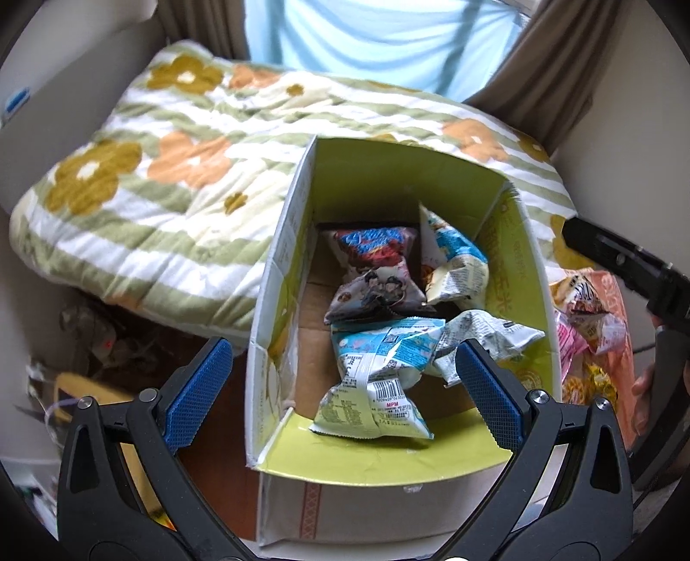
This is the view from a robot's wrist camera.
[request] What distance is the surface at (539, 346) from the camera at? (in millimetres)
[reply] 194 mm
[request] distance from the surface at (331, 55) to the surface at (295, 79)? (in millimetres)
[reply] 450 mm
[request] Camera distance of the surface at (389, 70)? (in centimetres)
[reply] 107.4 cm
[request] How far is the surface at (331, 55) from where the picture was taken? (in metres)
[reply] 1.023 m
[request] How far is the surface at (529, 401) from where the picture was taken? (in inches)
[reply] 2.4 in
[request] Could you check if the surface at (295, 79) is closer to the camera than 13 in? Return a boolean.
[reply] false
